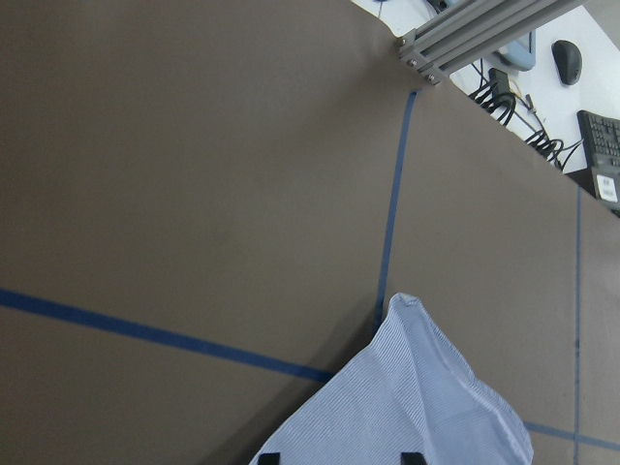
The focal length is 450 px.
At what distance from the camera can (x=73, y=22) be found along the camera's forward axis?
0.898 feet

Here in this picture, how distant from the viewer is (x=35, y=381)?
9.38 inches

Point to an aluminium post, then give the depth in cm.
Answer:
(465,34), 39.1 cm

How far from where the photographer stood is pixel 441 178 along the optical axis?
1.412 ft

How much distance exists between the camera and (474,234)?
0.446m

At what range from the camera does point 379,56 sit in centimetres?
41.4

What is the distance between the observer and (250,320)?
0.305 m

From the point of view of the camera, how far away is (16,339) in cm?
23.6

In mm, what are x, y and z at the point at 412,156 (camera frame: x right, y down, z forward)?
(94, -72, 415)

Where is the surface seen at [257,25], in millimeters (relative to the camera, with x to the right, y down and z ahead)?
(-41, -161, 347)

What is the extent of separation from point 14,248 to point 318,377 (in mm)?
210

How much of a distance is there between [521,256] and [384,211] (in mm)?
197

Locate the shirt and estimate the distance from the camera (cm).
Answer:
(416, 407), 36.5 cm

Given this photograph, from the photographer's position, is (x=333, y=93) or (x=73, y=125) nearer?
(x=73, y=125)

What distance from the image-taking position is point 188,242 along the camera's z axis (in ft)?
0.956

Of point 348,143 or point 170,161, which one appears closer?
point 170,161

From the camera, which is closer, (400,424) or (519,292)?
(400,424)

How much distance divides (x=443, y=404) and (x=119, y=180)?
0.306 meters

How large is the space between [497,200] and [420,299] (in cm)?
16.0
